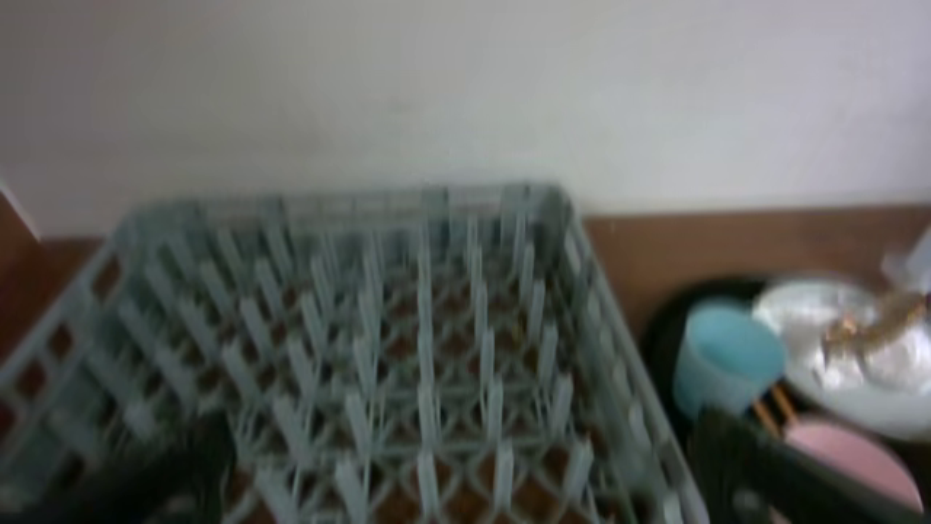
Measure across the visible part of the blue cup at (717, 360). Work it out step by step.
True span ≈ 9.9 cm
Edge pixels: (675, 402), (756, 322)
Apparent span = sqrt((756 - 675)^2 + (402 - 322)^2) = 114 px
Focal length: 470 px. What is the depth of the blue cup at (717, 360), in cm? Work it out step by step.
Distance = focal length * true span / apparent span = 470 * 9.9 / 114 = 40.8 cm
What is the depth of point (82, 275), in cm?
43.8
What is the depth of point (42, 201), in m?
0.613
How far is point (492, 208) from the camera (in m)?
0.568
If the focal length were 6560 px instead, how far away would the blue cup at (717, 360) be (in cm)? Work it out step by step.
Distance = focal length * true span / apparent span = 6560 * 9.9 / 114 = 569.7 cm
